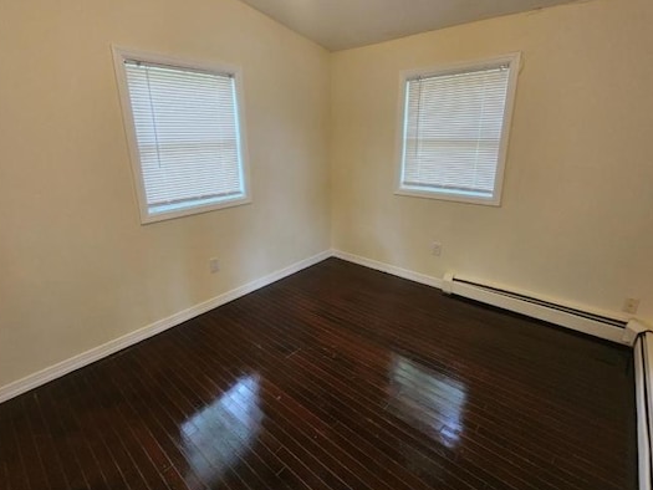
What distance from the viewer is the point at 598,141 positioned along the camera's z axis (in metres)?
2.21

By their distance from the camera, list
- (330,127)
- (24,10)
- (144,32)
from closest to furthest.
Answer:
(24,10)
(144,32)
(330,127)

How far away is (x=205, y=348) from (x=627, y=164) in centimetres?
317

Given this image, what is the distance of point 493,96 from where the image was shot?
2.57m

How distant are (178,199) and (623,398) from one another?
10.5 ft

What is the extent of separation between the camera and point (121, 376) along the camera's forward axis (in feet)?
6.87

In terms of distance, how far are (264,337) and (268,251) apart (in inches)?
41.2

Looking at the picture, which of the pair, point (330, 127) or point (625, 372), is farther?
point (330, 127)

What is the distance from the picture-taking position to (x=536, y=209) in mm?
2569

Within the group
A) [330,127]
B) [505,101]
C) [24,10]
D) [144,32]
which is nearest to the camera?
[24,10]

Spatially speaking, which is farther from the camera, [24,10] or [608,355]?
[608,355]

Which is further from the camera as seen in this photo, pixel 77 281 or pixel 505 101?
pixel 505 101

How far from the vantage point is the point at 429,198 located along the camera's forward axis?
123 inches

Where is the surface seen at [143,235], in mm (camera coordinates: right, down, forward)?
(-1350, -74, 2328)

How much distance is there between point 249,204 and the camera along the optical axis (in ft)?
9.81

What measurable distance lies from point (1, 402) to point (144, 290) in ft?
3.10

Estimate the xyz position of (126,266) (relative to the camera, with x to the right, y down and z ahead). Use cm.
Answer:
(-144, 15, 228)

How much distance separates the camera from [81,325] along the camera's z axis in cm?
214

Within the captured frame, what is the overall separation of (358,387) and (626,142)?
2.36m

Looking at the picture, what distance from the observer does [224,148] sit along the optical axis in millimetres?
2705

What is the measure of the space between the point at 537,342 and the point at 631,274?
79 cm

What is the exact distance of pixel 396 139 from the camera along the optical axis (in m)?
3.17

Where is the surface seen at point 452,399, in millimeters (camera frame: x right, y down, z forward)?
(720, 887, 1917)
